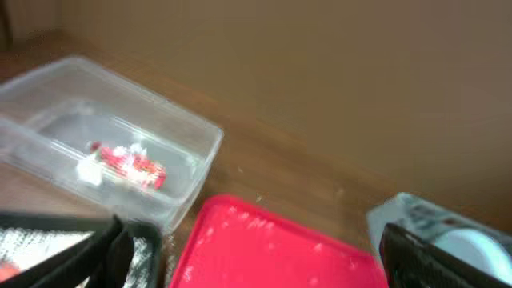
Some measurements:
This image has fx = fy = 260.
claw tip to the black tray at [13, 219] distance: 0.405 meters
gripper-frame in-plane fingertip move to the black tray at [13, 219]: 0.318 meters left, 0.164 meters down
